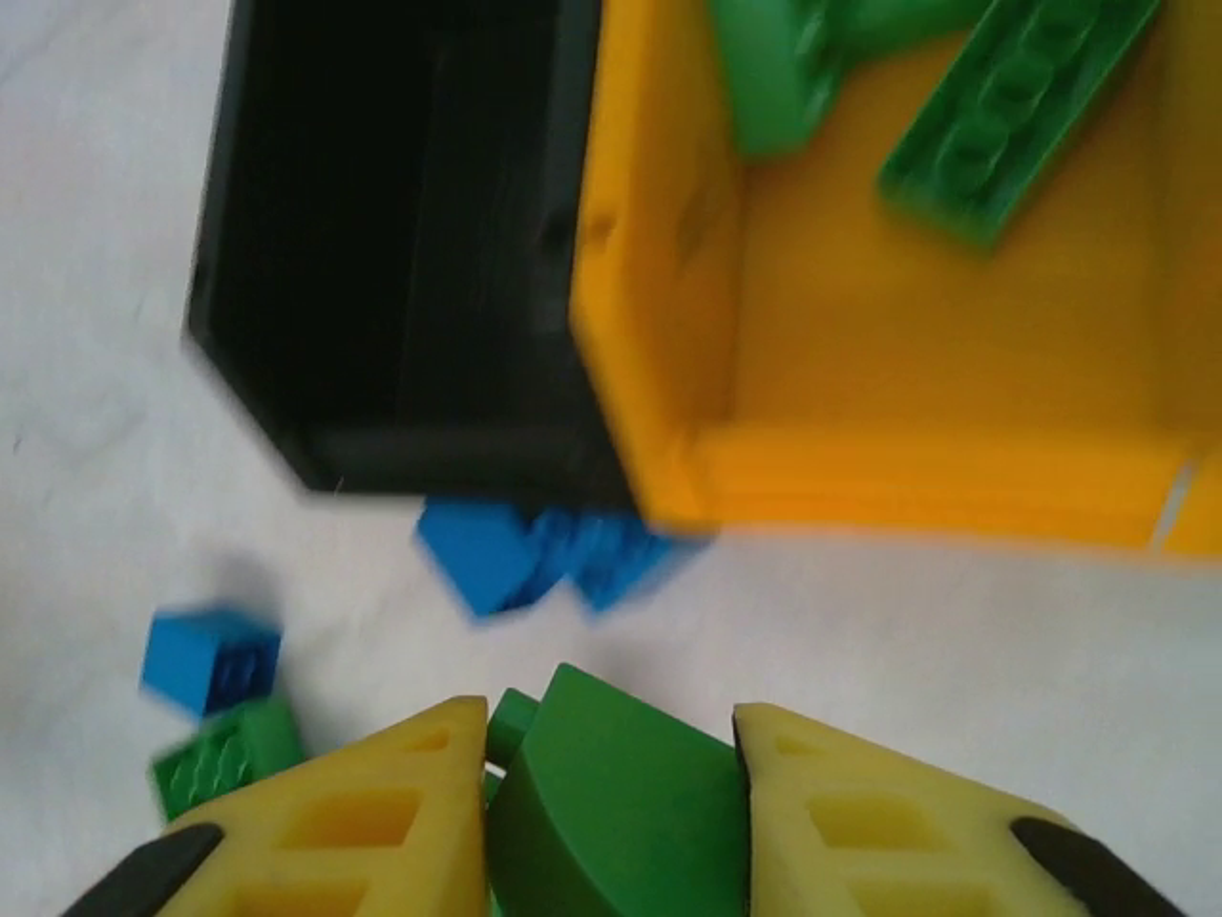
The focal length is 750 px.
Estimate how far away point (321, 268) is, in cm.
23.0
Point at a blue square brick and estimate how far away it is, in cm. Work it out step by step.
Pixel: (210, 658)
Endpoints: (148, 649), (274, 672)
Span in the image = sqrt((274 - 148)^2 + (672 - 649)^2) = 128 px
Real span: about 4.8 cm
Depth = focal length * real span / span in the image = 750 * 4.8 / 128 = 28.1 cm
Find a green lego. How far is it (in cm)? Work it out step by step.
Pixel: (1028, 75)
Endpoints: (959, 56), (1070, 131)
Span in the image = sqrt((1070 - 959)^2 + (131 - 56)^2) = 134 px
Real span: about 3.1 cm
Depth = focal length * real span / span in the image = 750 * 3.1 / 134 = 17.4 cm
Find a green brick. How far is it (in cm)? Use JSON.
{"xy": [249, 744], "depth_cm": 28.0}
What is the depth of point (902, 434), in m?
0.15
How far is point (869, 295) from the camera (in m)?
0.20
